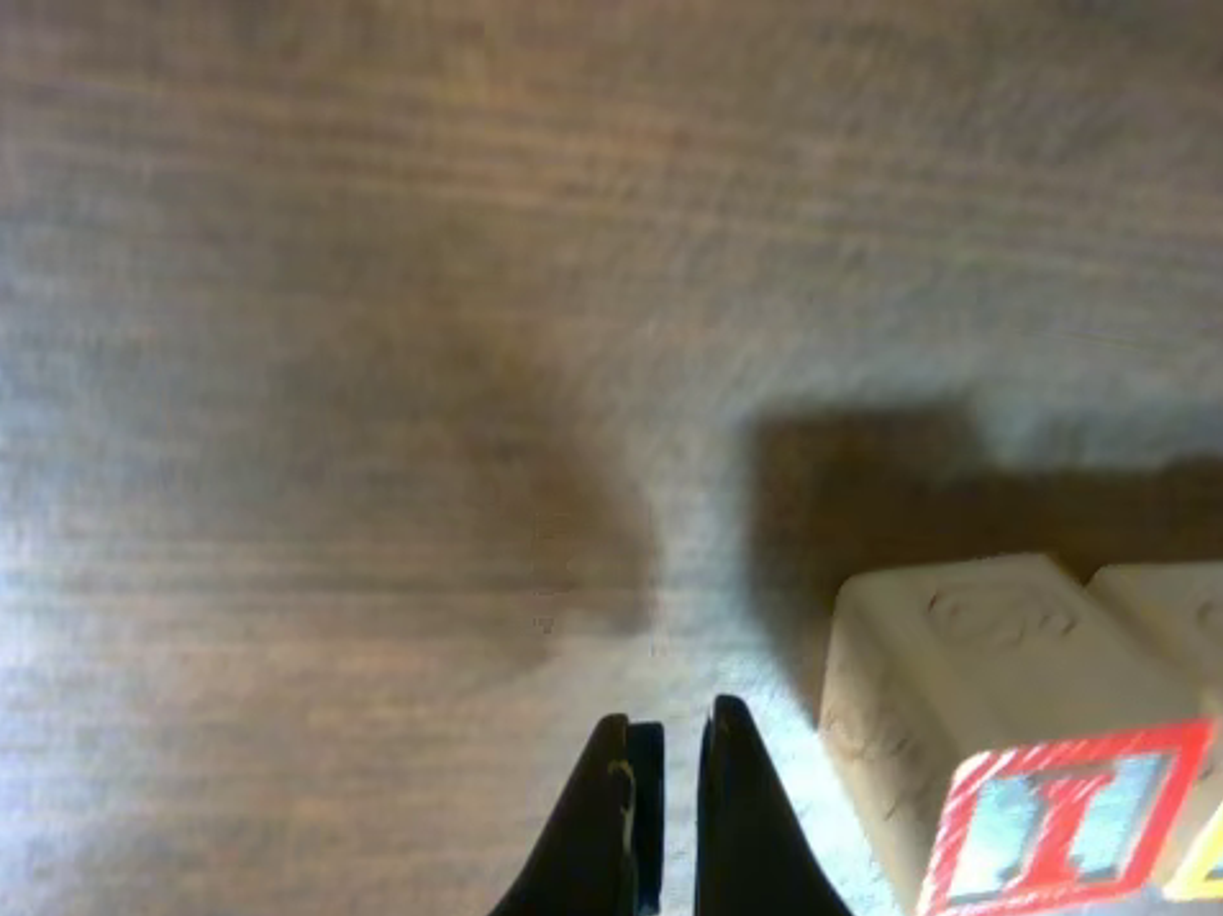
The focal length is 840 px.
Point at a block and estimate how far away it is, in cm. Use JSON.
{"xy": [1016, 771], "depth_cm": 8.4}
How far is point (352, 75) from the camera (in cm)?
7.1
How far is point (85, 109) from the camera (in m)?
0.069
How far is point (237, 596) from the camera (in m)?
0.093
